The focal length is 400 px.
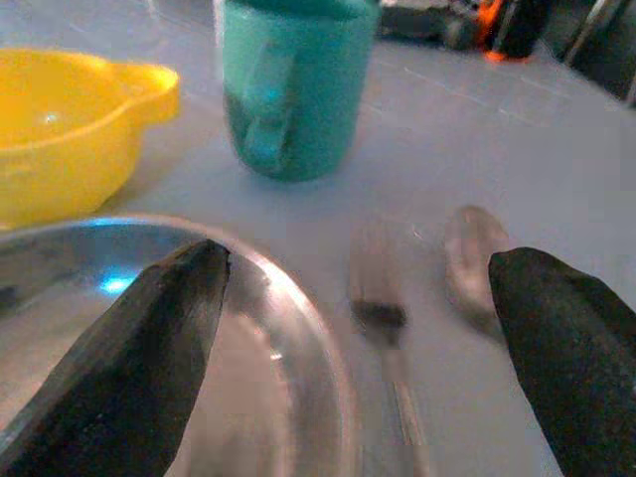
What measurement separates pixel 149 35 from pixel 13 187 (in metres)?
0.311

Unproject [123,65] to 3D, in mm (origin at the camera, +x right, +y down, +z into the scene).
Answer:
(-100, -86, 201)

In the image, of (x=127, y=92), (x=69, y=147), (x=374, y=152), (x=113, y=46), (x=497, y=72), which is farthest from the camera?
(x=497, y=72)

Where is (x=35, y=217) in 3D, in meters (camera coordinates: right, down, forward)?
(-0.115, -0.008, 0.160)

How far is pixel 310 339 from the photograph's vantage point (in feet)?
0.454

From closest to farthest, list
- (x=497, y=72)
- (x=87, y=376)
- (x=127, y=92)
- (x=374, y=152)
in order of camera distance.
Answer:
(x=87, y=376) < (x=127, y=92) < (x=374, y=152) < (x=497, y=72)

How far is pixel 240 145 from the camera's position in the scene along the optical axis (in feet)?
0.713

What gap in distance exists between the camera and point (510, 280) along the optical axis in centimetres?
8.8

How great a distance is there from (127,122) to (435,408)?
170 millimetres

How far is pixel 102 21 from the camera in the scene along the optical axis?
0.405m

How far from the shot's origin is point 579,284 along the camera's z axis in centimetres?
7.5

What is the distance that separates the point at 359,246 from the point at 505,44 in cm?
40.1

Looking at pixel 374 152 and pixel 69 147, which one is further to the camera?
pixel 374 152

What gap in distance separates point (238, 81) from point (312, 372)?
0.452 ft

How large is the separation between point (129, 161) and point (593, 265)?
249mm

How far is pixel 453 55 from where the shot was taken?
471 mm

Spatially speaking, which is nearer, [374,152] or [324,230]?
[324,230]

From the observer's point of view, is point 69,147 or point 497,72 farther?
point 497,72

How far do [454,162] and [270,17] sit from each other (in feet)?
0.567

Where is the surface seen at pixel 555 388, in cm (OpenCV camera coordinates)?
(4.2, 2.7, 7.2)

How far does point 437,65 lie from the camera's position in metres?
0.438

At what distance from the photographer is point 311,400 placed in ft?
0.430

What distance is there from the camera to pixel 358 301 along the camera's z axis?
0.584 ft
